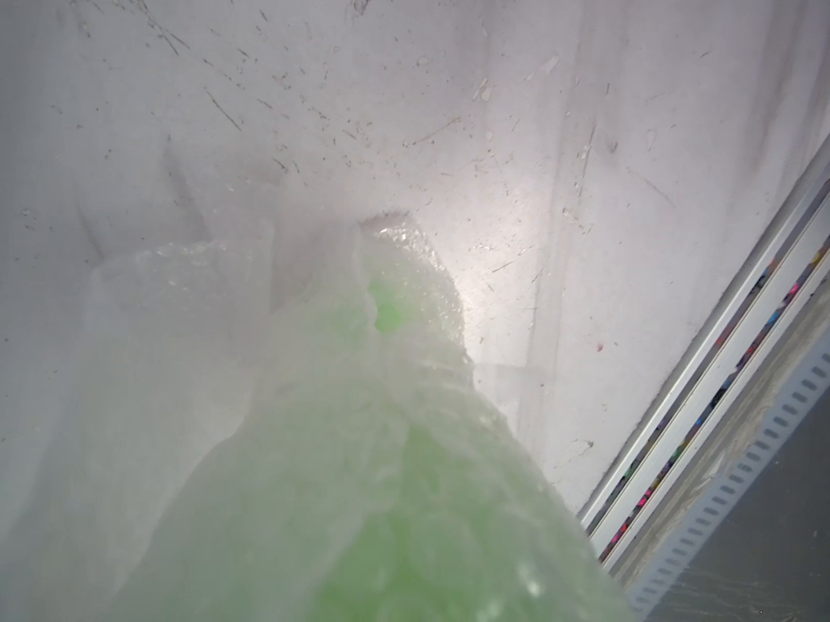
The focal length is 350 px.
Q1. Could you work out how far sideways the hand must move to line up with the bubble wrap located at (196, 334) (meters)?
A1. left 0.104 m

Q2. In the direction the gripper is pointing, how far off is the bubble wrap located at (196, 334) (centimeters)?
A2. 10.2 cm

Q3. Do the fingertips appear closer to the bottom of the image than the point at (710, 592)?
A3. no

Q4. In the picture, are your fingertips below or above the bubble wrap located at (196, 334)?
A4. below

